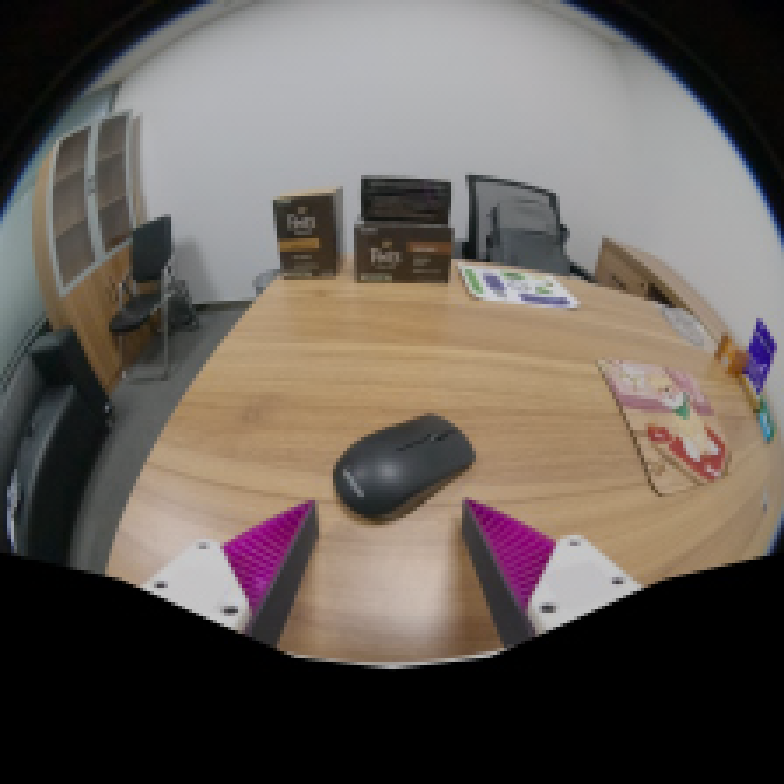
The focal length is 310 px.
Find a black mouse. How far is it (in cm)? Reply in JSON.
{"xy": [390, 470], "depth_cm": 19.6}
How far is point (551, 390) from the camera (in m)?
0.30
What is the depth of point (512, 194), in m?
1.00
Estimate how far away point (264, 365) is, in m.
0.32
